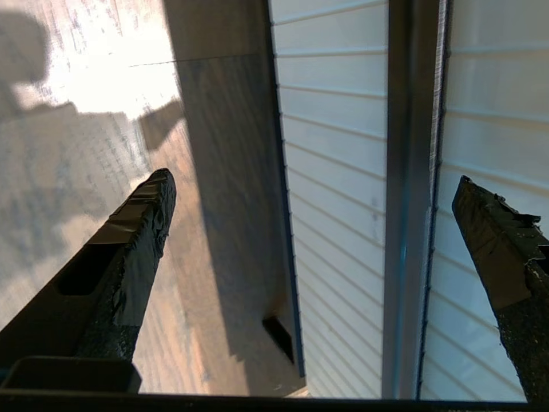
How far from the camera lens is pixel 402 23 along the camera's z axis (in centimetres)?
13.7

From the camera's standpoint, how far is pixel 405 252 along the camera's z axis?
168mm

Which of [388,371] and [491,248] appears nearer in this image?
[491,248]

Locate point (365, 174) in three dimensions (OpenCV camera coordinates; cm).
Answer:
(5.0, -1.7, 20.2)

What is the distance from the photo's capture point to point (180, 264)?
1.346 feet

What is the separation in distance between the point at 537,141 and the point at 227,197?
1.066ft

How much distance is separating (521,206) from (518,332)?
0.173ft

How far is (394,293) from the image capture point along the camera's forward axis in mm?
182

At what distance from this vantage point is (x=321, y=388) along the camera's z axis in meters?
0.352

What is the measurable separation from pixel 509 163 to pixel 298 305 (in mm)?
258

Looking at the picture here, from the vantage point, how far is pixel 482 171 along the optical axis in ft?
0.436

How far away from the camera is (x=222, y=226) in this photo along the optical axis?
418 mm

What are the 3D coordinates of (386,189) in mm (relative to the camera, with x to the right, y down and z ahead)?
(52, -7, 169)

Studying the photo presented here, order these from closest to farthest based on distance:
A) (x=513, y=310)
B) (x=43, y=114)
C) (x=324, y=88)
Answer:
(x=513, y=310) < (x=324, y=88) < (x=43, y=114)

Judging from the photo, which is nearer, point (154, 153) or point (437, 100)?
point (437, 100)

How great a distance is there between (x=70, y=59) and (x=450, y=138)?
304 mm

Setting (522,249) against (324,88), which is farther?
(324,88)

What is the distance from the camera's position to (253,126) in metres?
0.398

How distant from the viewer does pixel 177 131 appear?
1.196ft

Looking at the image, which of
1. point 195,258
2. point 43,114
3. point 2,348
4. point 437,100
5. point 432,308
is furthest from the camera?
point 195,258

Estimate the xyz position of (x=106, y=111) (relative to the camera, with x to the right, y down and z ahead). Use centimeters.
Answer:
(-14.9, -8.4, 33.1)

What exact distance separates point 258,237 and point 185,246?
87 mm

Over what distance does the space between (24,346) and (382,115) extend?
0.162 metres
